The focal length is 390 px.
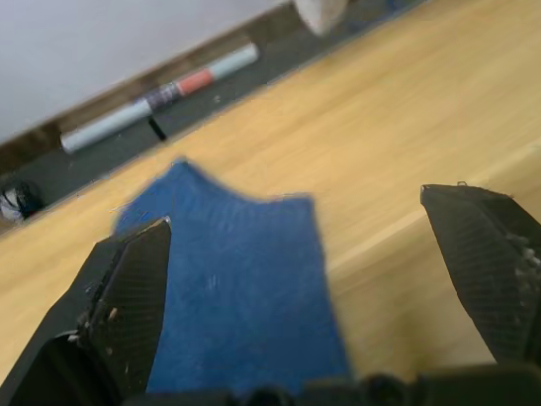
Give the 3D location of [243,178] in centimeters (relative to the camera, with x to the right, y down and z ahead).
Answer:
(-1.4, -1.3, 20.4)

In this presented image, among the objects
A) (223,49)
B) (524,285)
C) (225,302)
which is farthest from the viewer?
(223,49)

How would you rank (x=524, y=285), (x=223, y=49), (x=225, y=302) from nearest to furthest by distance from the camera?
(x=524, y=285) → (x=225, y=302) → (x=223, y=49)

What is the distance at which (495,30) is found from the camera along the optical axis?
0.681ft

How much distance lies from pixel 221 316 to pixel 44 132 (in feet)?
3.521

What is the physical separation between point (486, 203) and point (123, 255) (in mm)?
76

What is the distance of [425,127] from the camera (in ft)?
0.627

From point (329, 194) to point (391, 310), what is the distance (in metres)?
0.060

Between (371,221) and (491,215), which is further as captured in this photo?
(371,221)

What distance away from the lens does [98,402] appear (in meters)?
0.069

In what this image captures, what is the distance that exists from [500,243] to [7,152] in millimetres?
1244

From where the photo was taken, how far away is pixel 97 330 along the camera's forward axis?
0.213 ft

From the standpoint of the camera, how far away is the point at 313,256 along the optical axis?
17.4 cm

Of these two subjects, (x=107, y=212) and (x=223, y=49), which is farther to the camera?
(x=223, y=49)

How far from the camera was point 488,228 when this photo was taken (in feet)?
0.250

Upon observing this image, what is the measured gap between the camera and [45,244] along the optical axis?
0.218 meters

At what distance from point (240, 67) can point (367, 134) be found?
947mm

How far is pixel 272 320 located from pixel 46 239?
14.2 cm

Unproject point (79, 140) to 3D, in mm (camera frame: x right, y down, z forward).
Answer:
(-526, -174, 1059)

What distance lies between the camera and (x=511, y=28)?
20.5 centimetres

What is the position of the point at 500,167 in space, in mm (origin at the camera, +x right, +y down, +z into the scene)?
(103, -16, 173)

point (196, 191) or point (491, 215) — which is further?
point (196, 191)

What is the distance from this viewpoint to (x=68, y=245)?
213 millimetres
